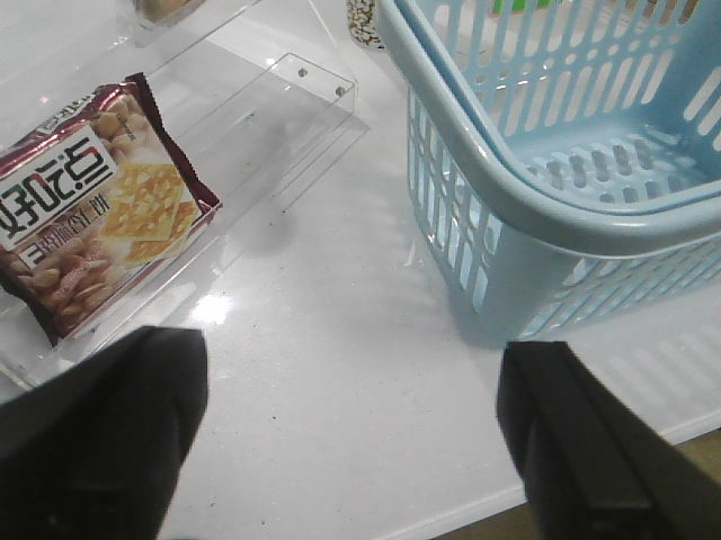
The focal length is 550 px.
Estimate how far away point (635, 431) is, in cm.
8.1
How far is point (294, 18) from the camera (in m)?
0.608
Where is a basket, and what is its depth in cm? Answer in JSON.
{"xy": [564, 118], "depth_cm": 48.8}
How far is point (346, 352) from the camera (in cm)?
38.0
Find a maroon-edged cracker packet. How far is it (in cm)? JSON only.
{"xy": [104, 199], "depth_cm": 34.7}
